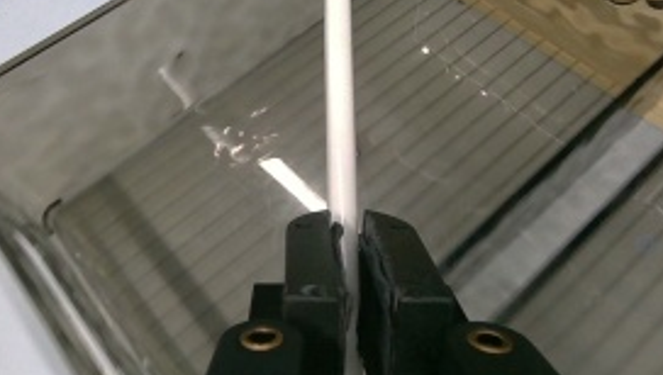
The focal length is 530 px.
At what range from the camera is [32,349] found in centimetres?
20.9

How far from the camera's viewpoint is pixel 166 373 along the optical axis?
20.2cm

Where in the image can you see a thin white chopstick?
[337, 69]

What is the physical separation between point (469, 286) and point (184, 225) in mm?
125

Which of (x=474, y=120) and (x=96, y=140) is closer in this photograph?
(x=96, y=140)

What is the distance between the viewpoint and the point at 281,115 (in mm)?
260

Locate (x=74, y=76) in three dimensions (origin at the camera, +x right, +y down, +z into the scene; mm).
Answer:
(-101, -44, 204)

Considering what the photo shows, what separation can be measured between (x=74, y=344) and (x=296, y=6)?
195mm

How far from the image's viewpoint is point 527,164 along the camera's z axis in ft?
0.796

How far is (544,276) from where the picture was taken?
217 mm

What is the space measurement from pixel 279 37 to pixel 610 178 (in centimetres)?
16.9

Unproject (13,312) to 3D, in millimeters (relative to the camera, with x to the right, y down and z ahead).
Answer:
(-138, 54, 217)

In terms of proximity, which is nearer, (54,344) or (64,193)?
(54,344)

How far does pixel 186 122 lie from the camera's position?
0.260 m

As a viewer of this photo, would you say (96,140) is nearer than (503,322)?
No

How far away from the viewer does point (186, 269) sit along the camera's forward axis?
22.3 cm

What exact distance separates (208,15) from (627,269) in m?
0.203

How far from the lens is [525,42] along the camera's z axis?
27.7 cm
